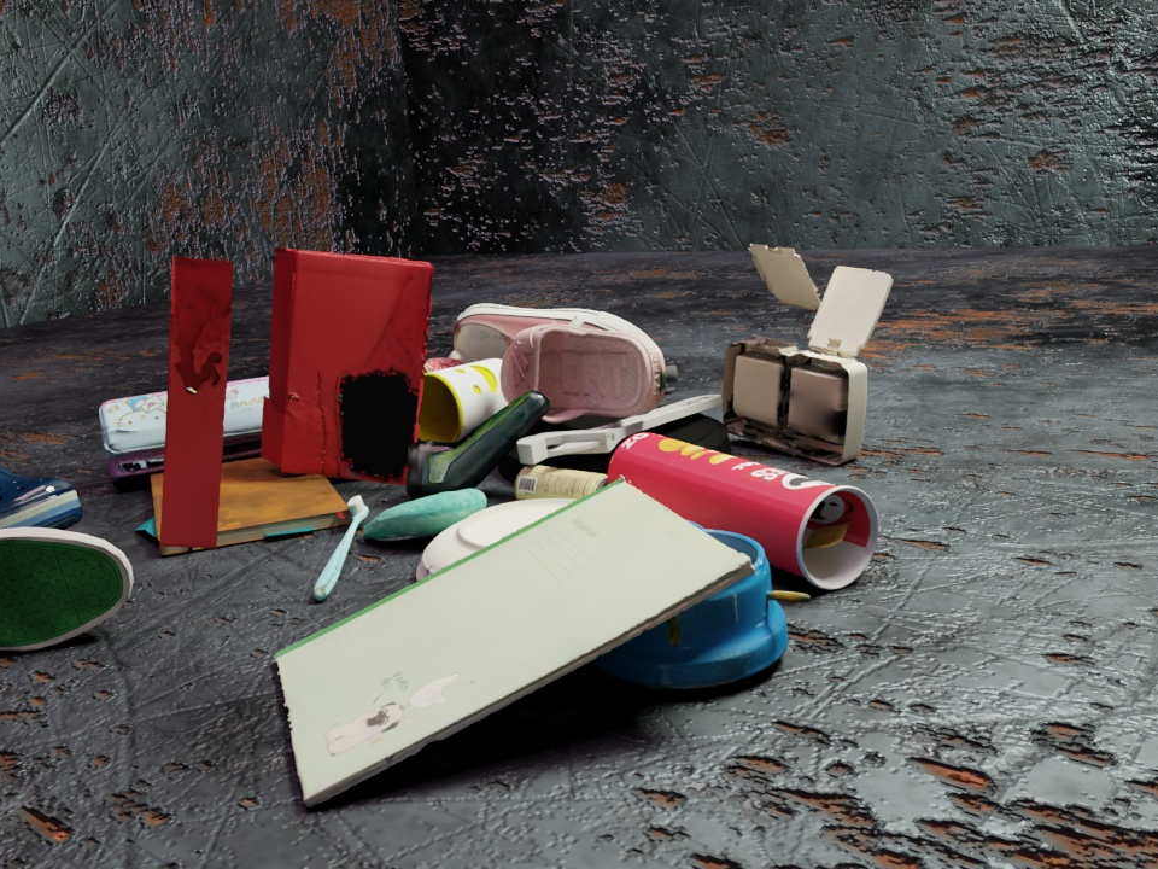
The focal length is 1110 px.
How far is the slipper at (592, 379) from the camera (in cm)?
105.3
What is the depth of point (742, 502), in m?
0.782
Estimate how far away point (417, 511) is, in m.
0.889
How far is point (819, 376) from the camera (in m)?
1.002
